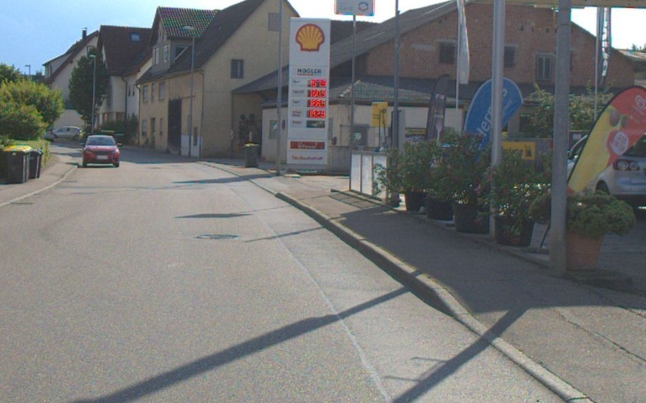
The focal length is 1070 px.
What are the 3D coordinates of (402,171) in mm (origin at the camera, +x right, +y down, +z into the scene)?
(1340, -486, 18345)

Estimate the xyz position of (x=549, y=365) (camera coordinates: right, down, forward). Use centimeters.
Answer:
(151, 105, 741)

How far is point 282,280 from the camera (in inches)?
463

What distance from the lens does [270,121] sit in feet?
201

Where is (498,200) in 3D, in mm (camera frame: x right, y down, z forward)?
(2326, -15, 14488)

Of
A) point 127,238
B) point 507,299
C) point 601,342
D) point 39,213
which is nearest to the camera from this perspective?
point 601,342

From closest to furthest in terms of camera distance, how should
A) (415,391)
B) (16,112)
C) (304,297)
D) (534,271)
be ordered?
(415,391) → (304,297) → (534,271) → (16,112)

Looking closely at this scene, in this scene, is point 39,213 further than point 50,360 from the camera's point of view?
Yes

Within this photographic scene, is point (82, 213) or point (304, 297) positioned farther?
point (82, 213)

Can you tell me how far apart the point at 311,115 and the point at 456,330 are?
119 ft

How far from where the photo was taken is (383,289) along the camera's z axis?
11.2 m

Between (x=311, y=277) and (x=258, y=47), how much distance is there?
61.3 m

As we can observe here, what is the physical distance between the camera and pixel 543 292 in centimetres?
1016

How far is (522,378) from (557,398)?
0.56m

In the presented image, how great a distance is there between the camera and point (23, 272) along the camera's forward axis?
12.1 m

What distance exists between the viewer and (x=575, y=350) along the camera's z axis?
7.85 m

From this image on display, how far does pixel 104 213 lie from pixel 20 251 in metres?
6.88

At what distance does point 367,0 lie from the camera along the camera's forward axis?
27880mm

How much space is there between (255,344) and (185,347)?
21.0 inches

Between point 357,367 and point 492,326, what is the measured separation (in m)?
1.91

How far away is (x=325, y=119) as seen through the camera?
147 feet

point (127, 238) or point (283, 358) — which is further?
point (127, 238)

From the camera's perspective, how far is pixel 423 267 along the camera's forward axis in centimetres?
1199
